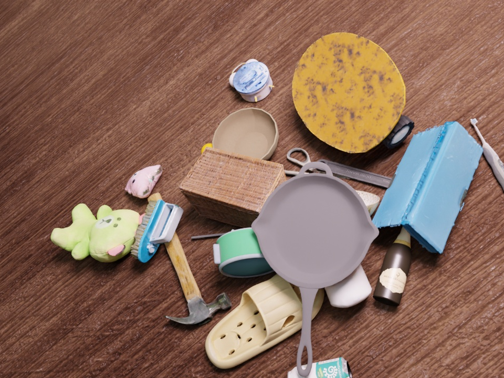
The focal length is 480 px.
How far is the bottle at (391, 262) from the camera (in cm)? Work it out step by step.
Endpoints: (406, 230), (385, 304)
Physical size ≈ 13.6 cm
Apparent size = √((406 - 385)² + (304 - 230)²) = 77 px
Depth = focal length · physical size / apparent size = 480 · 13.6 / 77 = 84.8 cm
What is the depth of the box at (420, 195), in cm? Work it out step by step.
Endpoints: (460, 123), (409, 232)
Physical size ≈ 21.7 cm
Apparent size = √((460 - 409)² + (232 - 123)²) = 120 px
Depth = focal length · physical size / apparent size = 480 · 21.7 / 120 = 86.8 cm
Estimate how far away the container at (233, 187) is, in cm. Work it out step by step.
Endpoints: (179, 188), (286, 177)
Physical size ≈ 21.9 cm
Apparent size = √((286 - 179)² + (188 - 177)²) = 108 px
Depth = focal length · physical size / apparent size = 480 · 21.9 / 108 = 97.3 cm
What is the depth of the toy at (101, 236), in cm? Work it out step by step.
Endpoints: (50, 234), (134, 241)
Physical size ≈ 19.0 cm
Apparent size = √((134 - 50)² + (241 - 234)²) = 84 px
Depth = focal length · physical size / apparent size = 480 · 19.0 / 84 = 108.6 cm
